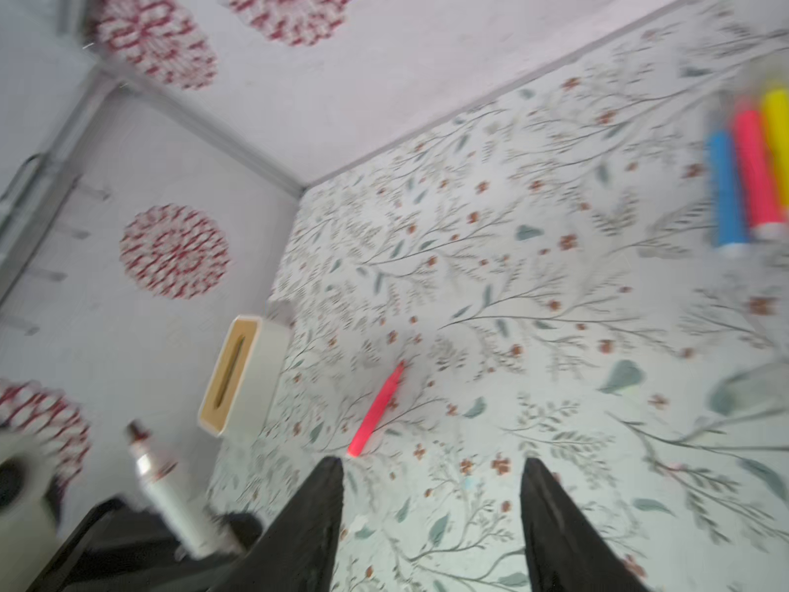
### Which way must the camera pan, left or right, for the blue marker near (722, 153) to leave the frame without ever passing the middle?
left

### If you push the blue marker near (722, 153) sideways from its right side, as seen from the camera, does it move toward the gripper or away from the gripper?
toward the gripper

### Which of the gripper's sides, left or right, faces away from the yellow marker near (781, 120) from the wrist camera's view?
left

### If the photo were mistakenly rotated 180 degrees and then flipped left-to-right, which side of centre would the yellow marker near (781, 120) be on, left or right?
right

